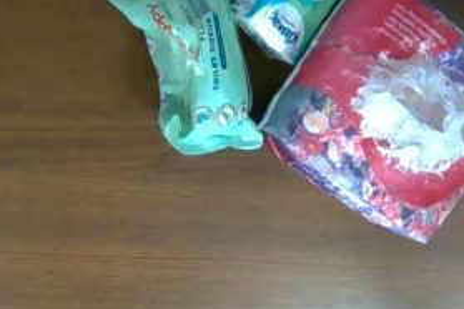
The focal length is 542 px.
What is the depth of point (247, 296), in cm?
39.4
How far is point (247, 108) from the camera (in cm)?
32.6
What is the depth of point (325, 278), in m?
0.400
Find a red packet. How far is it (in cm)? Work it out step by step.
Position in the image: (389, 110)
Opposite edges: (333, 193), (455, 25)
Span in the image = √((455 - 333)² + (193 - 25)²) = 208 px
True span ≈ 12.3 cm
Distance from the camera = focal length × true span / span in the image = 542 × 12.3 / 208 = 32.1 cm
